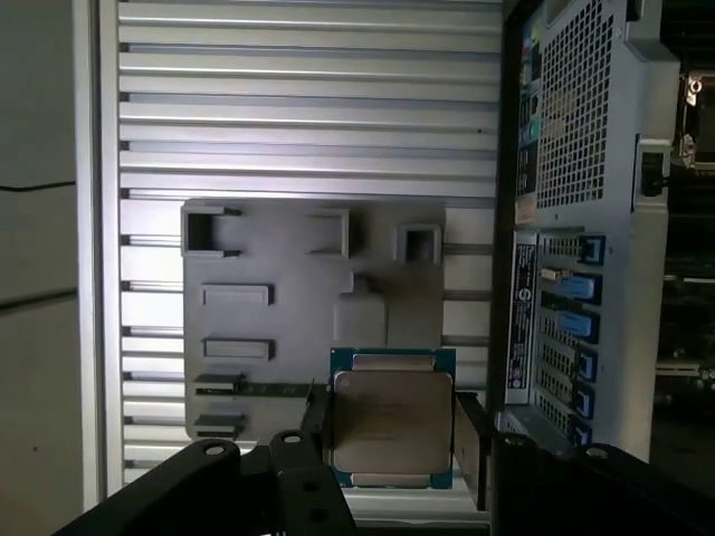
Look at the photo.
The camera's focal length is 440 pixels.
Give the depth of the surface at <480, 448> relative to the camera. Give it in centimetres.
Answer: About 12.1 cm from the camera.
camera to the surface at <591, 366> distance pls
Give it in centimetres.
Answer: Somewhere near 22.7 cm.
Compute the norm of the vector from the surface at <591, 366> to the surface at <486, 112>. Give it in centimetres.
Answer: My estimate is 22.7 cm.
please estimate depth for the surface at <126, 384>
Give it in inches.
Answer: About 15.2 in.
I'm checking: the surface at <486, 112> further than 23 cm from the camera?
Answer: Yes.
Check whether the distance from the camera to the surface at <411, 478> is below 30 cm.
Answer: Yes.
